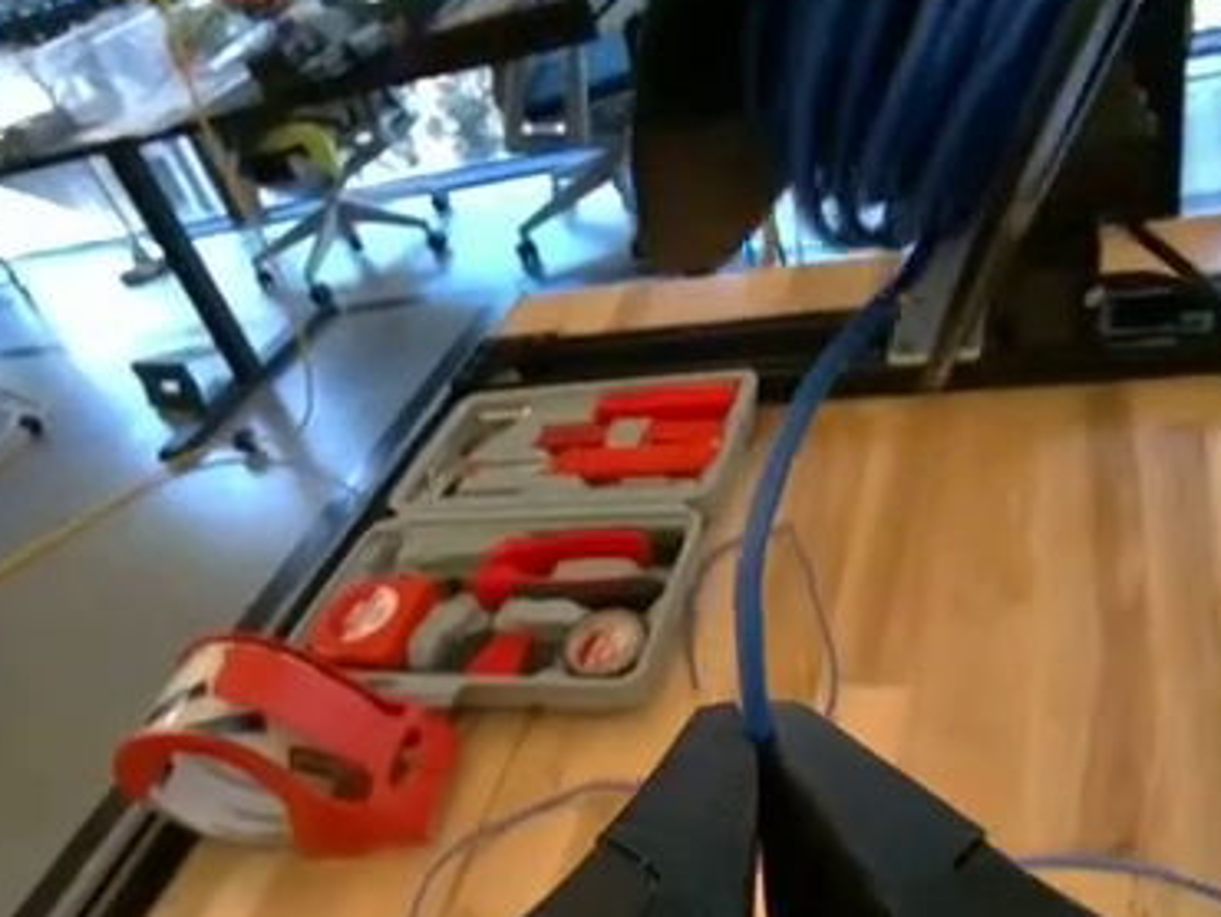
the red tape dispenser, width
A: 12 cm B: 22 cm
A
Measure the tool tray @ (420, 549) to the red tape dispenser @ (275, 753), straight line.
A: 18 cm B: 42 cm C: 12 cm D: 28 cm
A
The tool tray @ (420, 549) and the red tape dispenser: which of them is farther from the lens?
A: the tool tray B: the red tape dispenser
A
